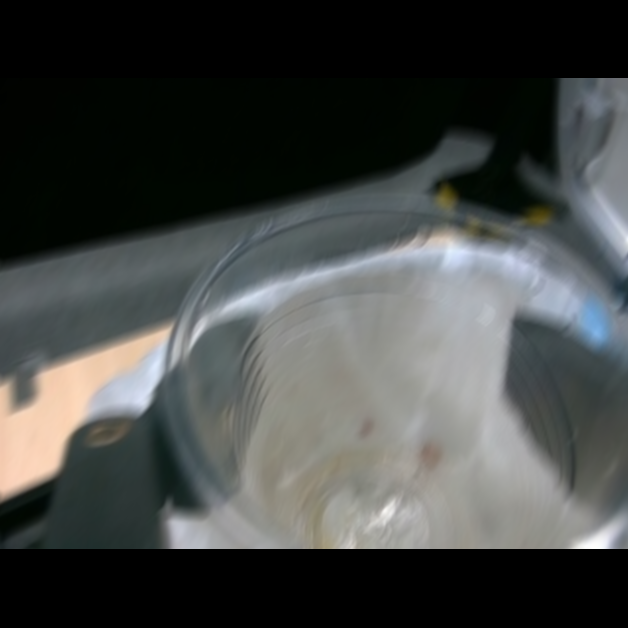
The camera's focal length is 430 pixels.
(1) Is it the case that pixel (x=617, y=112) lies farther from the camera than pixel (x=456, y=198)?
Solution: No.
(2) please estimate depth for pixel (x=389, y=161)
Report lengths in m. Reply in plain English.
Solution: Relative to the camera, pixel (x=389, y=161) sits at a depth of 1.52 m.
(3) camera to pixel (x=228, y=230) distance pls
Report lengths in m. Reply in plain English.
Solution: The camera is separated from pixel (x=228, y=230) by 1.44 m.
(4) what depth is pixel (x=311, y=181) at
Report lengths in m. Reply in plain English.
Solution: By my estimate, pixel (x=311, y=181) is 1.42 m from the camera.
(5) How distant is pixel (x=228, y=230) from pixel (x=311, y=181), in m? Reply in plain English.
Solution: The distance from pixel (x=311, y=181) to pixel (x=228, y=230) is 0.32 m.
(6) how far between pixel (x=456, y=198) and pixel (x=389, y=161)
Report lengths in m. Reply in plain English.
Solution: Pixel (x=456, y=198) and pixel (x=389, y=161) are 0.27 m apart.
